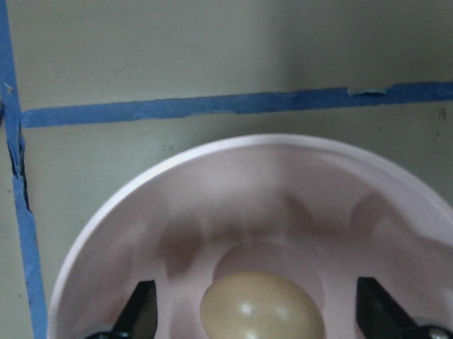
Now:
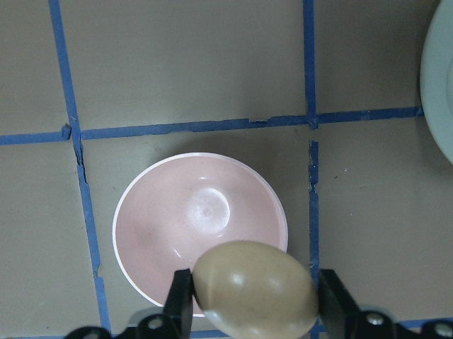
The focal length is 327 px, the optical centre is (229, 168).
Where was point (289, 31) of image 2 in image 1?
out of view
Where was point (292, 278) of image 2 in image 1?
moved
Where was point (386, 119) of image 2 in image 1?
out of view
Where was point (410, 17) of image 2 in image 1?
out of view
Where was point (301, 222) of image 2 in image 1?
out of view
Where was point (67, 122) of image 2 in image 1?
out of view
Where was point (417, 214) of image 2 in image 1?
out of view
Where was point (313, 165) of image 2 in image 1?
out of view
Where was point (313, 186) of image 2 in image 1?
out of view
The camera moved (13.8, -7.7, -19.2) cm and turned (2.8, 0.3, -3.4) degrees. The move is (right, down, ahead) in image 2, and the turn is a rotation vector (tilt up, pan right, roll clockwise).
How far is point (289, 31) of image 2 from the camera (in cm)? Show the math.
In image 1: out of view, so can't triangulate
Depth by eye ≈ 31.7 cm
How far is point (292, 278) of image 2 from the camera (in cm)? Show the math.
In image 1: it moved, so can't triangulate
Depth by eye ≈ 13.9 cm
